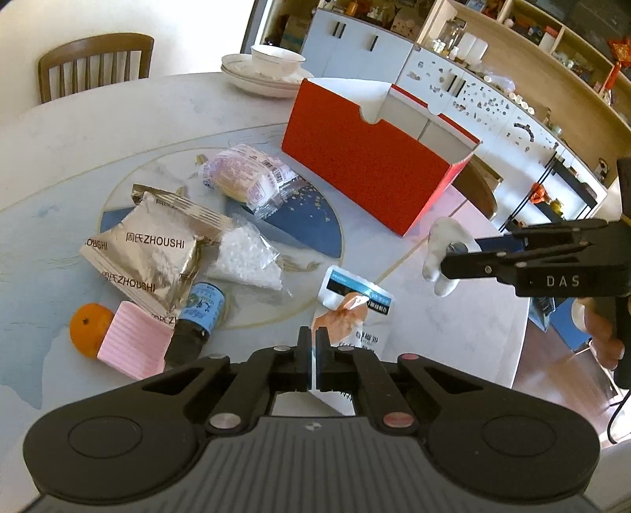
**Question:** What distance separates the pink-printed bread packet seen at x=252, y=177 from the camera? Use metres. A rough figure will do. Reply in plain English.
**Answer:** Estimated at 0.26 m.

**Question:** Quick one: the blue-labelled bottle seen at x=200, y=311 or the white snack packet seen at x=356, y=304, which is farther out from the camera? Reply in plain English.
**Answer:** It's the white snack packet.

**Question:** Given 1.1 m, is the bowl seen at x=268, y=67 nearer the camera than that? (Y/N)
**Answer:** Y.

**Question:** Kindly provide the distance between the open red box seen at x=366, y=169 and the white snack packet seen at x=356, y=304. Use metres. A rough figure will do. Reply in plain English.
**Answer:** Close to 0.17 m.

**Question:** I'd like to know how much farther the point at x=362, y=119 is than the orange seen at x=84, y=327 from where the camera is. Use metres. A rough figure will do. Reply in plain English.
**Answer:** Estimated 0.16 m.

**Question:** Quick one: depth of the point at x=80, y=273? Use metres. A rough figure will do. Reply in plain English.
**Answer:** Approximately 0.19 m.

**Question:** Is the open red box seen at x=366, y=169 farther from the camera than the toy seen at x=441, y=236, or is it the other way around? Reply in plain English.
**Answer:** the open red box

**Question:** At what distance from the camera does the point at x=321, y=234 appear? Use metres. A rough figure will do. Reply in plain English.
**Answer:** About 0.30 m from the camera.

